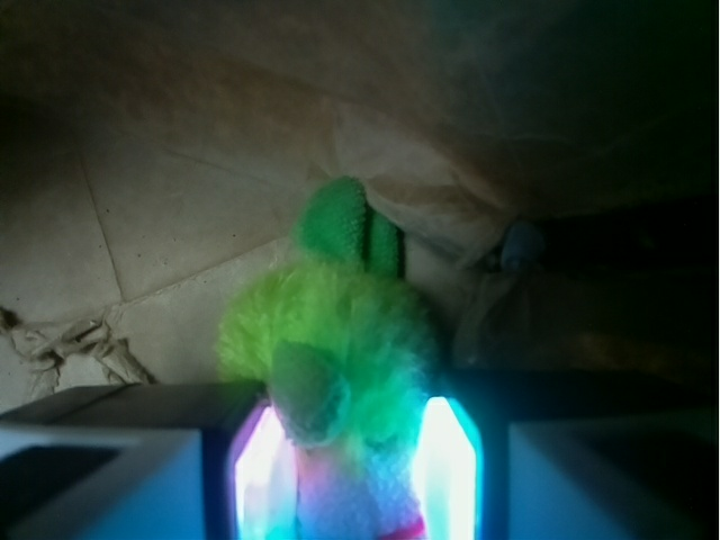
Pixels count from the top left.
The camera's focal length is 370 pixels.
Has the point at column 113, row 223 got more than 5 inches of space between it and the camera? no
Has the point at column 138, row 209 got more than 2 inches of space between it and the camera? yes
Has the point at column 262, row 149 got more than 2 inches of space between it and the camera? yes
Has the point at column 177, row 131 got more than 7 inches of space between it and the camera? no
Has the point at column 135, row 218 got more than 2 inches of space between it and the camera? yes
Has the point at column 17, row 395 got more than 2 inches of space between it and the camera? yes
